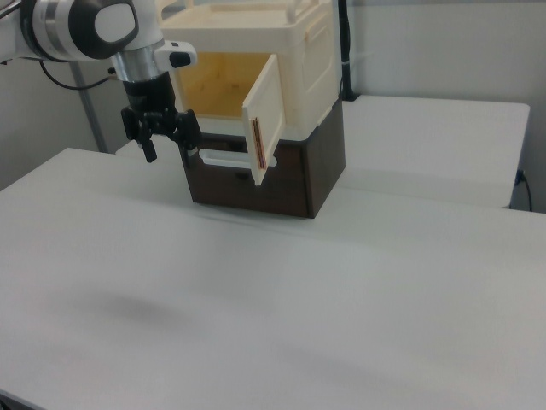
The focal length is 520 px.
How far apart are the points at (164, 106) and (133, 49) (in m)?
0.102
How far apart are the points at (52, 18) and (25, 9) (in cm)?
6.0
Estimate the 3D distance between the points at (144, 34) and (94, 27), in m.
0.106
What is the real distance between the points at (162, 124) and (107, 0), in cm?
22.4
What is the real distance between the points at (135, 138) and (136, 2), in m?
0.257
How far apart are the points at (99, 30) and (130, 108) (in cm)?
22.7
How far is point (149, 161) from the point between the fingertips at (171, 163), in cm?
4.5
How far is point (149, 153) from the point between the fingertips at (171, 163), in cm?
4.7
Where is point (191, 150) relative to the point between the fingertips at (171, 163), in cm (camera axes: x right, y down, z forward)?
4.2, -1.8, -4.5
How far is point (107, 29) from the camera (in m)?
0.700
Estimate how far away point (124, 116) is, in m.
0.906
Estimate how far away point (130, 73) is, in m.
0.801
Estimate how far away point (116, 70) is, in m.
0.814
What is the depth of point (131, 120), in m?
0.913
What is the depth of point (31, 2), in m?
0.714
